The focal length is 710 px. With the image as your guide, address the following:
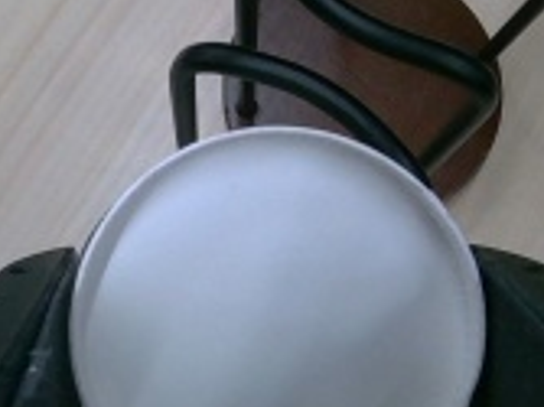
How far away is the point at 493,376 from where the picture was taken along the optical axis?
0.303 ft

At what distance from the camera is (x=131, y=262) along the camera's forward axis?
0.088 metres

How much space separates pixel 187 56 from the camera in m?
0.157

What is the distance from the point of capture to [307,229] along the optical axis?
0.090m

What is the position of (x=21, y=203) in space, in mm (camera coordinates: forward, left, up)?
(267, 98, 0)

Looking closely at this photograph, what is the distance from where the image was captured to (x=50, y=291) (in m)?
0.088

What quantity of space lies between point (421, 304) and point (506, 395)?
1.5 cm

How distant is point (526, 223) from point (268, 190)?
0.216 meters

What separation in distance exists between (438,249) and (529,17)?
0.586 feet

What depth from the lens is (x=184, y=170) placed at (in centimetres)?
9.0

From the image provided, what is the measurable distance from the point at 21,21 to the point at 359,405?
247 millimetres

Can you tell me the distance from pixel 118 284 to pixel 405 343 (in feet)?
0.120

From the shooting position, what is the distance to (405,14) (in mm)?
286

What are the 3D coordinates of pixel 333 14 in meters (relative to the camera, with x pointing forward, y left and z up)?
(0.155, -0.013, 0.040)

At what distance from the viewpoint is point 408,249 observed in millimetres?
91

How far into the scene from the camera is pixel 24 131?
27.3cm

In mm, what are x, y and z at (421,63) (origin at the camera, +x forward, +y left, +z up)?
(156, -31, 29)
